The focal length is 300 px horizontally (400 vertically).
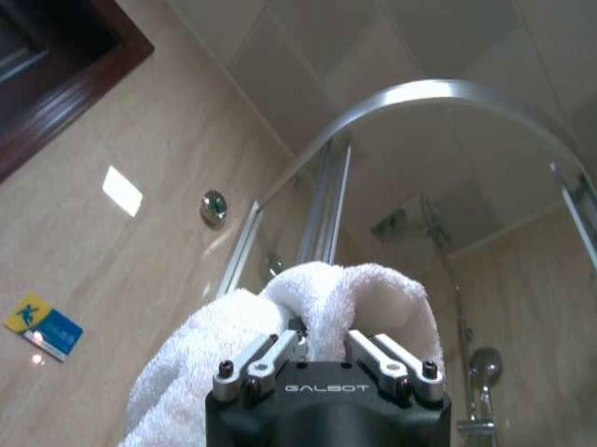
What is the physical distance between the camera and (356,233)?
1528mm

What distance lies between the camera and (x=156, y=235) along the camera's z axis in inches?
34.74

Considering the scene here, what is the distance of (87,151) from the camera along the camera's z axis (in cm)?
83.3

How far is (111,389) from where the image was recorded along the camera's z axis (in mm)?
691

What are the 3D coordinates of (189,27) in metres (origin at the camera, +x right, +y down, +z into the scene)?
(-0.461, -0.614, 1.244)

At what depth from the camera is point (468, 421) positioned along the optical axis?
1.04 meters

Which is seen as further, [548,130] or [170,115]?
[170,115]

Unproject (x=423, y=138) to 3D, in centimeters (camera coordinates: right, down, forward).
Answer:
(47.3, -26.1, 119.2)

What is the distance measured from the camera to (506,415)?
0.99 meters

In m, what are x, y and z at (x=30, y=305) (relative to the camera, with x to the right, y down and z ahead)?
(-0.581, 0.127, 0.646)

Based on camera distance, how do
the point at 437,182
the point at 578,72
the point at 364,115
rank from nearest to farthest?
1. the point at 364,115
2. the point at 578,72
3. the point at 437,182

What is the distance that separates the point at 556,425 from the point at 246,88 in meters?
1.39

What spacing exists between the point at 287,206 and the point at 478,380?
0.83 metres

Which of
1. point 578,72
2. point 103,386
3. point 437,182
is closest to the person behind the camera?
point 103,386

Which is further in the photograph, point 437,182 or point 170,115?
point 437,182

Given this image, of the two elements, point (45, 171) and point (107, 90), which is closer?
point (45, 171)

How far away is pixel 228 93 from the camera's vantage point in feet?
4.19

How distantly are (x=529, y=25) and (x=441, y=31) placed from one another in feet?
0.82

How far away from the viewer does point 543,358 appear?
100.6cm

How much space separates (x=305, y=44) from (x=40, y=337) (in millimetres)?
1031

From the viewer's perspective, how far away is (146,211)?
0.89 meters

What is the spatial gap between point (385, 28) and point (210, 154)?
703mm

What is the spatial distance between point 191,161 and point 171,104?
174 mm
